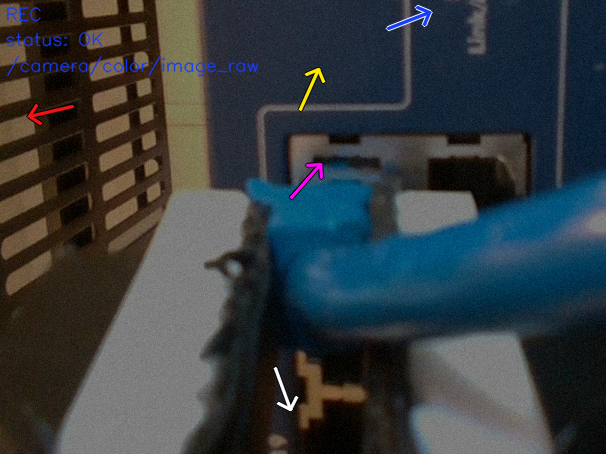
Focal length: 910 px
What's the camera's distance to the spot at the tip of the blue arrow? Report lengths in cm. Approximately 10.4cm
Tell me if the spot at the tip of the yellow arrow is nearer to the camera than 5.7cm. No
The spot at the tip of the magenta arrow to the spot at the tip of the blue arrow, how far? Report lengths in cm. Approximately 2.2cm
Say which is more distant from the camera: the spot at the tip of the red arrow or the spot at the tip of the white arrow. The spot at the tip of the red arrow
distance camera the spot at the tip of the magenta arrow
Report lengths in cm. Approximately 11.2cm
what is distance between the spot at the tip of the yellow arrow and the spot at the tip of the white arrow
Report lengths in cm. Approximately 4.4cm
